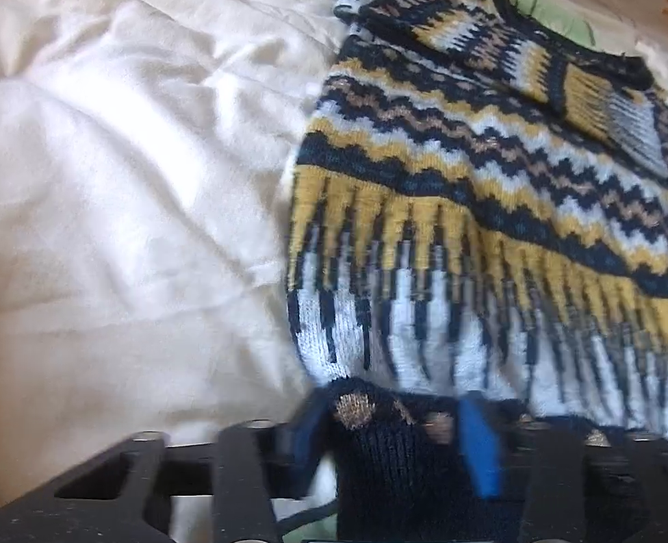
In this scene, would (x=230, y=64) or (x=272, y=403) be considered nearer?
(x=272, y=403)

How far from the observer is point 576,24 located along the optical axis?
17.57 inches

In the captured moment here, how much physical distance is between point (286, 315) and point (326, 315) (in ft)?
0.041

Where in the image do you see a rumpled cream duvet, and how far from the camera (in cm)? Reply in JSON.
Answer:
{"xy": [83, 157], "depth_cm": 17.4}

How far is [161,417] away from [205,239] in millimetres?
65

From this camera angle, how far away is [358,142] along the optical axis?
0.211m

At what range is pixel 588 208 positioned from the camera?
232 mm

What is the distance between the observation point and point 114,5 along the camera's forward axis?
245 millimetres

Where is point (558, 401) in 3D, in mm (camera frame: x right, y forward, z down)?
(77, 159, 45)

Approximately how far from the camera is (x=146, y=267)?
0.157 m

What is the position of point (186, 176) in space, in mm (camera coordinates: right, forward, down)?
(-55, 182, -35)

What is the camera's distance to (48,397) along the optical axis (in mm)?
122

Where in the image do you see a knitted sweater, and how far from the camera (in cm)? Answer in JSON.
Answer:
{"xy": [473, 185], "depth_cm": 21.2}

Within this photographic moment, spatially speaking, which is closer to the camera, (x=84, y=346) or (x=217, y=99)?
(x=84, y=346)

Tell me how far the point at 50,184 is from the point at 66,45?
0.322 feet

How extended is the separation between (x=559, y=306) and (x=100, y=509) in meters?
0.174

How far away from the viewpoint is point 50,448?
0.115m

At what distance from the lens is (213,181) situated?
0.183 m

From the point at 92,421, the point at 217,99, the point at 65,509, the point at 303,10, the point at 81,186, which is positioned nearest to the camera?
the point at 65,509
